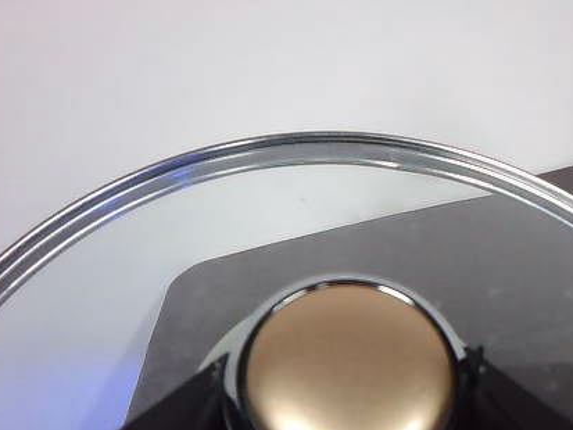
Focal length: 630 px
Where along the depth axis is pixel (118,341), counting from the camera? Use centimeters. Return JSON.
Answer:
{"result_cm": 82.1}
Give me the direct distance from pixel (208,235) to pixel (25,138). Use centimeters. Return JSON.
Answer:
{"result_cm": 26.2}
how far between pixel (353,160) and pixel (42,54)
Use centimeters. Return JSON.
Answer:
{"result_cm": 62.0}
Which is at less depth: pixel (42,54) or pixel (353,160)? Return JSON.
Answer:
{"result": "pixel (353,160)"}
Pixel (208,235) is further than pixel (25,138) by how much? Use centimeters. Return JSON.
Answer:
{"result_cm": 13.6}
